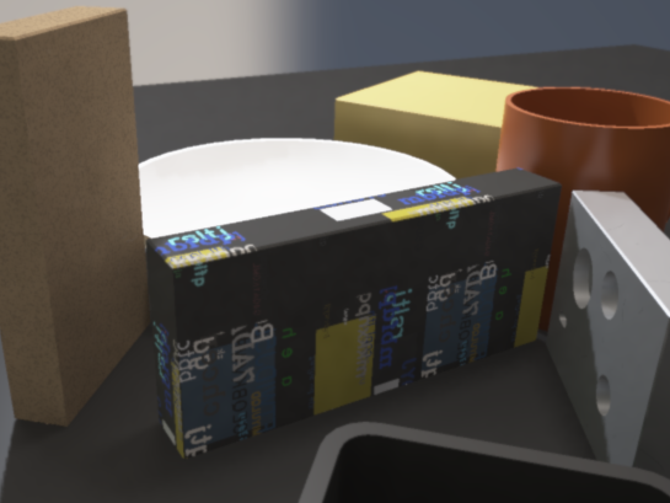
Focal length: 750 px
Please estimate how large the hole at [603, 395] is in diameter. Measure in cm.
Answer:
1.4
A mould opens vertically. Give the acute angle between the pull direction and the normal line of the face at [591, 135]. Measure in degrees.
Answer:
90
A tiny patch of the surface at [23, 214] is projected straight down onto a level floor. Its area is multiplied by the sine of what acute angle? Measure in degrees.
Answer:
0
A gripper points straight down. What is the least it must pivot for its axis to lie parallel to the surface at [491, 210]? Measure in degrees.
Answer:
0
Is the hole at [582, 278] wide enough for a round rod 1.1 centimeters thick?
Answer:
Yes.
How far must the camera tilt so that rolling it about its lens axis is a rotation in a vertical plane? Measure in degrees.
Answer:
24
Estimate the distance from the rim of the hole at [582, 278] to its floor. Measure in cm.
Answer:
0.6
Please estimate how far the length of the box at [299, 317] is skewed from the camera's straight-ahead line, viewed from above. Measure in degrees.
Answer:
57
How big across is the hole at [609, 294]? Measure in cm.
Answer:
1.6
